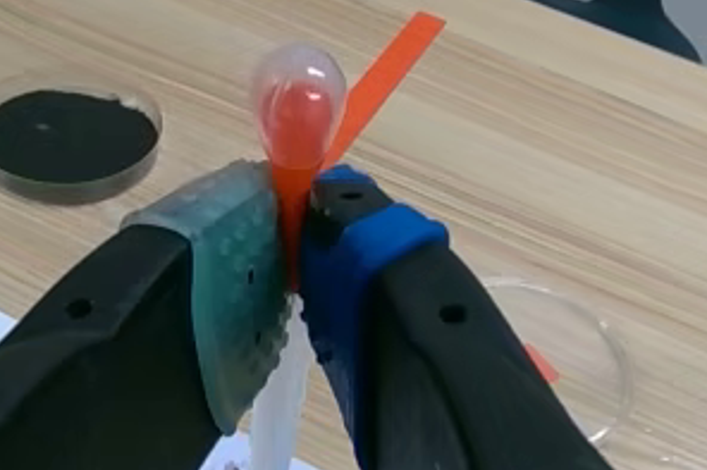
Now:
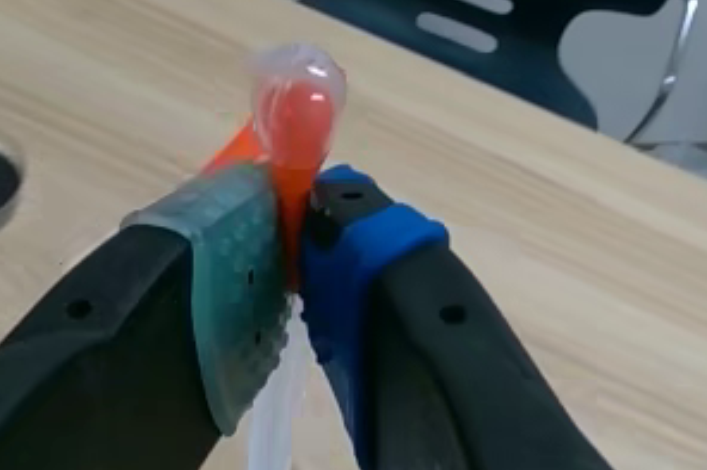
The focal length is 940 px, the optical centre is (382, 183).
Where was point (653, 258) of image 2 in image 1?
out of view
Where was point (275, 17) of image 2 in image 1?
out of view
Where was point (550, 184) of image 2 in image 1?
[670, 123]
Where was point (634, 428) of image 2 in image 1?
out of view
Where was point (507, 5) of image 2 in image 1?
out of view
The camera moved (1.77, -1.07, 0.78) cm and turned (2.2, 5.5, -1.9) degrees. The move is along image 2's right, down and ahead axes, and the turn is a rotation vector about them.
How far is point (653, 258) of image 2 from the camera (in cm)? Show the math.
Same point in image 1: out of view, so can't triangulate
Depth by eye ≈ 54.0 cm
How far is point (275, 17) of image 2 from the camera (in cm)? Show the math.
Same point in image 1: out of view, so can't triangulate
Depth by eye ≈ 62.5 cm
